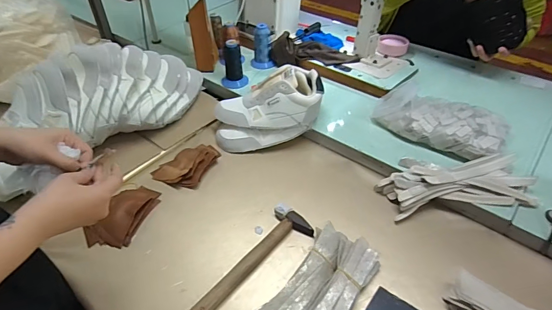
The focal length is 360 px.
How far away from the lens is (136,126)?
78.2 cm

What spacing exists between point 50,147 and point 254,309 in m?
0.36

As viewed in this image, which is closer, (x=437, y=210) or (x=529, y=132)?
(x=437, y=210)

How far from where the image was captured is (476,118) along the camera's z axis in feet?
2.37

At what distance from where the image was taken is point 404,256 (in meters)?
0.61

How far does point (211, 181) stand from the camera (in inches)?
28.68

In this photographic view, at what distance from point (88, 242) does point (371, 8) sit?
0.82m

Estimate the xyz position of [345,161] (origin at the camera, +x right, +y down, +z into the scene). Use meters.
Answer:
(0.141, 0.012, 0.742)

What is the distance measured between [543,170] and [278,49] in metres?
0.65

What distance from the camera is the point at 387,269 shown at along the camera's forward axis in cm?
58.8

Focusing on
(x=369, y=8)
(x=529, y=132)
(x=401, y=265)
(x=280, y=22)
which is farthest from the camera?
(x=280, y=22)

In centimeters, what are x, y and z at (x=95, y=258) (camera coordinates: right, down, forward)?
(-30.2, 17.3, 61.0)

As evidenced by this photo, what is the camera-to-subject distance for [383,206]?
0.67m

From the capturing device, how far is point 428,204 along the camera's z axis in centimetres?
65.7

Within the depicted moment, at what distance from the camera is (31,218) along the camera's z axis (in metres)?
0.37

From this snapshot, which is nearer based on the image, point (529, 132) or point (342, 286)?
point (342, 286)

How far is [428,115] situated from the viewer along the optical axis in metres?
0.74

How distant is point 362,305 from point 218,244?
25.6cm

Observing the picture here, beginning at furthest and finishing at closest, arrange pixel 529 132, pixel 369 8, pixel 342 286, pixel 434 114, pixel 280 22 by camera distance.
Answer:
pixel 280 22
pixel 369 8
pixel 529 132
pixel 434 114
pixel 342 286

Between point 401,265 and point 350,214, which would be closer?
point 401,265

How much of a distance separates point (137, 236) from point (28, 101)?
32.4 centimetres

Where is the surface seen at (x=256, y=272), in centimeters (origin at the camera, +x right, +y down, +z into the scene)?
(-3.2, 18.9, 58.5)

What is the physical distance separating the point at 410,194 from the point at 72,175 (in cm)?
53.3
